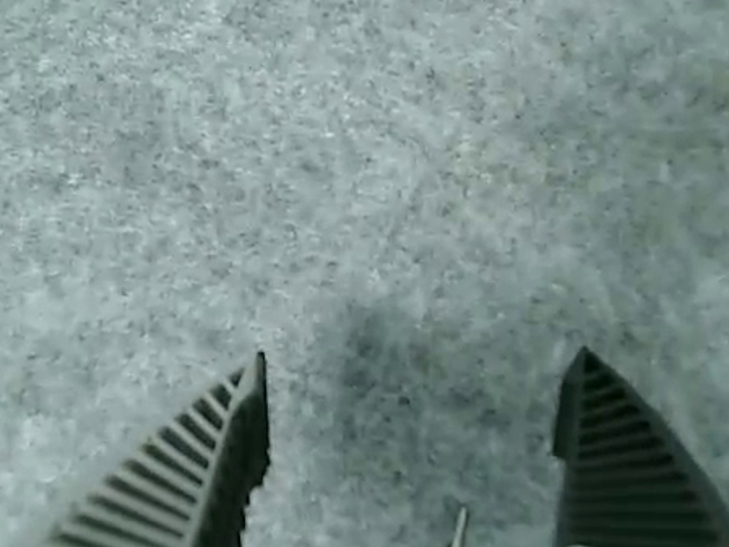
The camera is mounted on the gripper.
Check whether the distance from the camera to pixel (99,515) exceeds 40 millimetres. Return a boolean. true
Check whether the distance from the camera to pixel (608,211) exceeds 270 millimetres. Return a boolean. false
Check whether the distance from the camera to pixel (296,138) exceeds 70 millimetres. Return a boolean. true
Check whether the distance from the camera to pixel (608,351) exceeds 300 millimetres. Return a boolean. false
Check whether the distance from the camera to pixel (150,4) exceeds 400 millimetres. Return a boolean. false
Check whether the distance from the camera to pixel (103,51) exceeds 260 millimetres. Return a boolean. false
